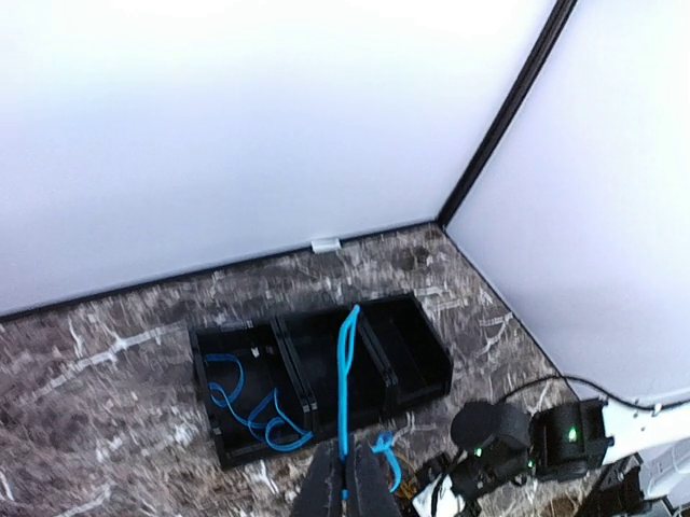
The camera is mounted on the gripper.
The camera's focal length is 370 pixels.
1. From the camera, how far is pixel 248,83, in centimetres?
approximately 42.4 centimetres
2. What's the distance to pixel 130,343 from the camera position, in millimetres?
approximately 478 millimetres
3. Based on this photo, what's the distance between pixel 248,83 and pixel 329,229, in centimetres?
approximately 38.2 centimetres
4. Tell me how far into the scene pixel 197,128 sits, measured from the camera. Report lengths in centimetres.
approximately 43.4 centimetres
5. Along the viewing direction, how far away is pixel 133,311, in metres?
approximately 0.512 metres
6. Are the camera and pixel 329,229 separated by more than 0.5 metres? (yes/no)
yes
